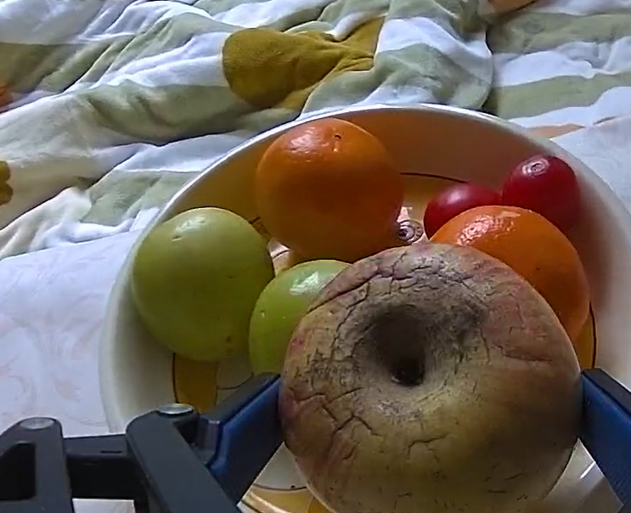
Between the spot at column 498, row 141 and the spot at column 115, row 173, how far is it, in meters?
0.480 meters
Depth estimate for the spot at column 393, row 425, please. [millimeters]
115 millimeters
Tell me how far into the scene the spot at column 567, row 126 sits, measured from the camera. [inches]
20.1 inches
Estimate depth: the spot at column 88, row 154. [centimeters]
64.6 centimeters
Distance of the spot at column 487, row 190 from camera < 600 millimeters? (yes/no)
yes
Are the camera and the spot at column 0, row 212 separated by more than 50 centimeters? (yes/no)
yes
